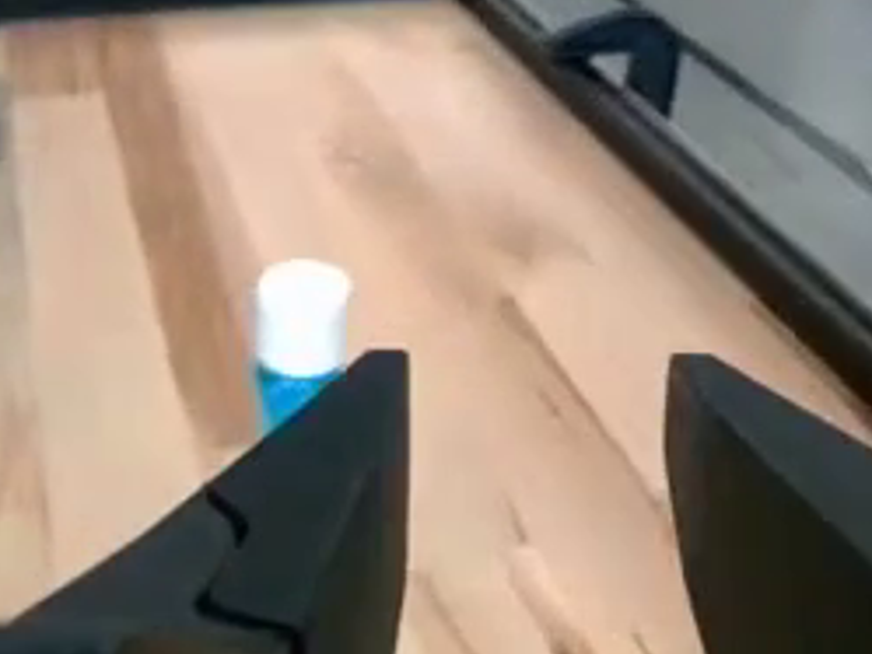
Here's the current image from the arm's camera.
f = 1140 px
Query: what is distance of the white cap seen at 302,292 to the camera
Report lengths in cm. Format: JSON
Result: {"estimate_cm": 27.6}
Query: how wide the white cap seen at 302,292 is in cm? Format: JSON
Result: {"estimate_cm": 2.1}
